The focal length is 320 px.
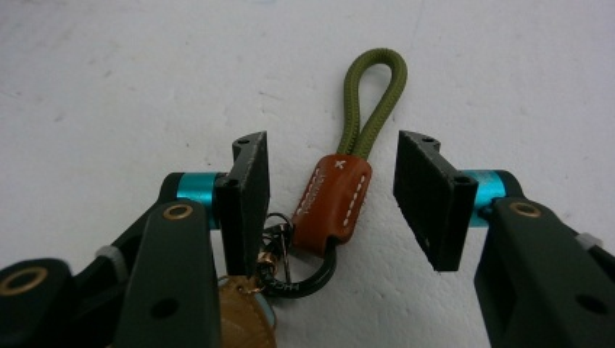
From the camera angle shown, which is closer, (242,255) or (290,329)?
(242,255)

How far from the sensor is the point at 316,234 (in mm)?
111

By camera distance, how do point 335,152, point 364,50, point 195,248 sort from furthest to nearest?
1. point 364,50
2. point 335,152
3. point 195,248

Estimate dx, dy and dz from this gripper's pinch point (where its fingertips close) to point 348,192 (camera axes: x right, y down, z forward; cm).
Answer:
(0.6, 0.0, 0.3)

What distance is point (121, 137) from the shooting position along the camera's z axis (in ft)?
0.480

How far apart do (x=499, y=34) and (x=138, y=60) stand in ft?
0.645

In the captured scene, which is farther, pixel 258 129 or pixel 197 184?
pixel 258 129

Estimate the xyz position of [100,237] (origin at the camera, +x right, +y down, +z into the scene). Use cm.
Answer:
(-8.2, 2.5, 12.4)

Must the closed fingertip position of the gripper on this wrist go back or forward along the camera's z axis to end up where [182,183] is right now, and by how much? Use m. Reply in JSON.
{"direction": "back", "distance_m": 0.030}

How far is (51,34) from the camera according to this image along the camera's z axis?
0.182 m

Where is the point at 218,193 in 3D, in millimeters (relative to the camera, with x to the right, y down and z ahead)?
(-21, 5, 75)

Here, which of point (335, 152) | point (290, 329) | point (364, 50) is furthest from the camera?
point (364, 50)

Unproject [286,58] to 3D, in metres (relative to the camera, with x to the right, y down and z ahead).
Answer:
(-0.011, -0.061, 0.167)

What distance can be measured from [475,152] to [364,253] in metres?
0.067

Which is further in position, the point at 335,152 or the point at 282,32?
the point at 282,32

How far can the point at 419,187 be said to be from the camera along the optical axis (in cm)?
8.9

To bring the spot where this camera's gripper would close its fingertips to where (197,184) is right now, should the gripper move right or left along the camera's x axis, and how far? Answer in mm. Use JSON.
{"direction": "left", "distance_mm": 37}

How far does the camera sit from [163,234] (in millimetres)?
64

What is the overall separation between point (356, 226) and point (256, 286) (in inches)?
1.70

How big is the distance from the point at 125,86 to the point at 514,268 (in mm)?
178

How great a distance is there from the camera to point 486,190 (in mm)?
78

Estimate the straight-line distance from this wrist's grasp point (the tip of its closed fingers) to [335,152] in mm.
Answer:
26

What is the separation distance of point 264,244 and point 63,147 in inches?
4.22

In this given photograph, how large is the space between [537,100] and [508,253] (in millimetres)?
122

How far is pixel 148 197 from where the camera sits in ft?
0.431

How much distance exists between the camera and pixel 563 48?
0.164 meters

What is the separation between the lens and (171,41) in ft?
0.576
